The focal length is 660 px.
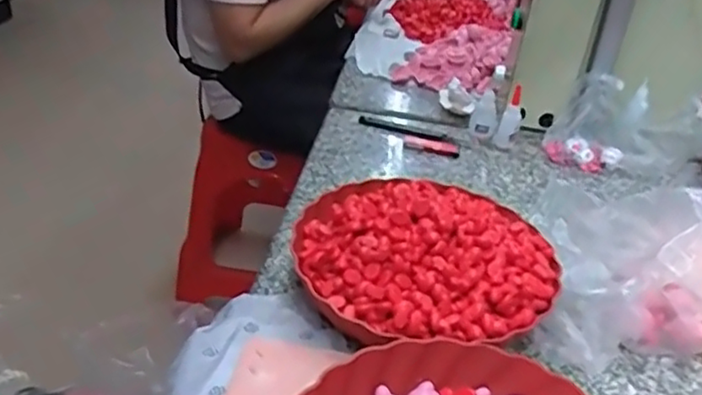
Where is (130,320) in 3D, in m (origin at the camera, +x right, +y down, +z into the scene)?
(-0.411, 0.229, 1.224)

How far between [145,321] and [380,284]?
0.80 m

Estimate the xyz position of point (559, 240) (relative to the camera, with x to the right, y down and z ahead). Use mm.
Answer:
(210, 43, 660)

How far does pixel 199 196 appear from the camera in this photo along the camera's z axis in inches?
56.54

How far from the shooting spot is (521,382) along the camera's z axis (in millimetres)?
488

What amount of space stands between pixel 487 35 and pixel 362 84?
25.8 cm

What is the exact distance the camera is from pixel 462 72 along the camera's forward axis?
104.5 centimetres

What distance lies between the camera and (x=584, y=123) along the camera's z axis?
90.8cm

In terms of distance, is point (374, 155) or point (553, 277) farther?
point (374, 155)

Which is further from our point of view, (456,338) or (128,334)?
(128,334)

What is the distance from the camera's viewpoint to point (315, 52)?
1284mm

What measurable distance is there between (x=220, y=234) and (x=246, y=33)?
0.83 meters

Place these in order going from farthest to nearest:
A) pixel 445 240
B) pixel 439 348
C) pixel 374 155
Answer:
pixel 374 155 > pixel 445 240 > pixel 439 348

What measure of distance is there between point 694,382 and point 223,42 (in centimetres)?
90.7

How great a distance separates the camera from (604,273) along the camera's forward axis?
2.046 ft

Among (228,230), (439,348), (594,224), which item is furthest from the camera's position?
(228,230)

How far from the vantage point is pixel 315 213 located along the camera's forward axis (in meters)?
0.64

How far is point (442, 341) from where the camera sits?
1.654 ft

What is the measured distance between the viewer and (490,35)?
1.12m

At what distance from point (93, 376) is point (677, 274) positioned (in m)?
1.03

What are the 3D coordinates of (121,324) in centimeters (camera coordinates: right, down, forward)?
(-42.8, 23.7, 122.8)

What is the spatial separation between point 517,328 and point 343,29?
892mm

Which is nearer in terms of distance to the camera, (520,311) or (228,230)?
(520,311)
